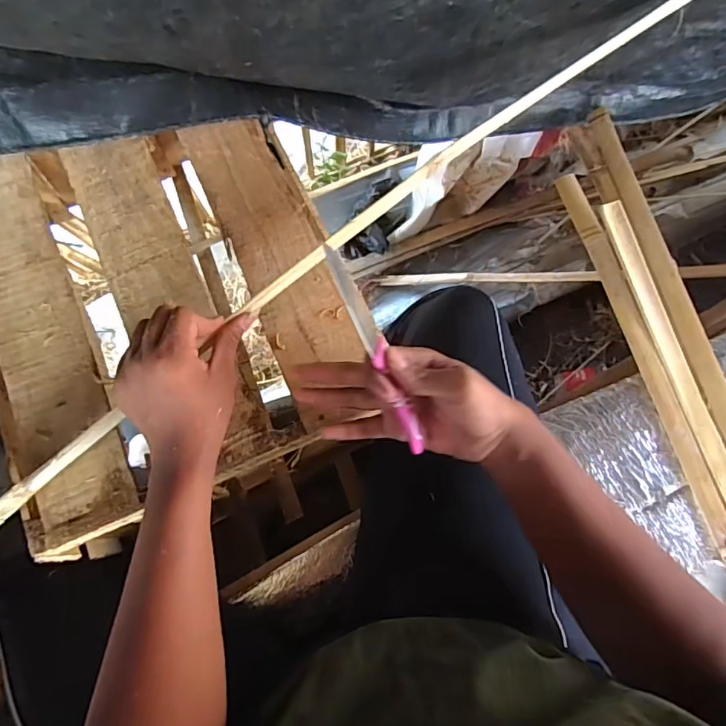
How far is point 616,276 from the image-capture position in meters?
0.64

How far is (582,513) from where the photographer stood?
382 mm

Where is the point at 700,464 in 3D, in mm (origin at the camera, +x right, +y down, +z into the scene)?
(401, 119, 599)

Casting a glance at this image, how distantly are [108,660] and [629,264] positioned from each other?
671mm

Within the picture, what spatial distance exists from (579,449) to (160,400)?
48.2cm

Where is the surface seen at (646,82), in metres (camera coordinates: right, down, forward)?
(0.410, -0.406, 0.712)

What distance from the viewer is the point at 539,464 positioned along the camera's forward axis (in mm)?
392

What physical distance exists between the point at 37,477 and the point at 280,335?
0.23 meters

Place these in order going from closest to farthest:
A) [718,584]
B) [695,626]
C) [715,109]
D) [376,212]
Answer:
[695,626] < [376,212] < [718,584] < [715,109]

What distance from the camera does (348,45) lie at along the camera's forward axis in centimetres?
45.8

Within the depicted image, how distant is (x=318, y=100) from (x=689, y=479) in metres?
0.65

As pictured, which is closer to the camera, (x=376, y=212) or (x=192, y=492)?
(x=192, y=492)

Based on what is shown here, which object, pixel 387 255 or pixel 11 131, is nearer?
pixel 11 131

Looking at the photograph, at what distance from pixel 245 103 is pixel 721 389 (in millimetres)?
636

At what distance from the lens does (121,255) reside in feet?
1.67

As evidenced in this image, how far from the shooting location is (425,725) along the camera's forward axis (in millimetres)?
325

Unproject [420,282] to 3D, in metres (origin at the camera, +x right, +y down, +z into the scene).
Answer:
(0.136, -0.190, 1.181)

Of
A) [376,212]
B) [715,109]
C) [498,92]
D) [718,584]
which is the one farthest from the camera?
[715,109]

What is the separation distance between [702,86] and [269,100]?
2.086 ft

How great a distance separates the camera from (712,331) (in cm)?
67.1

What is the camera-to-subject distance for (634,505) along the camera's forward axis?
1.963 feet

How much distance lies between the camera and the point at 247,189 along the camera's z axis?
52.7 centimetres

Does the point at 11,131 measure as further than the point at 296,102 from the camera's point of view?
No
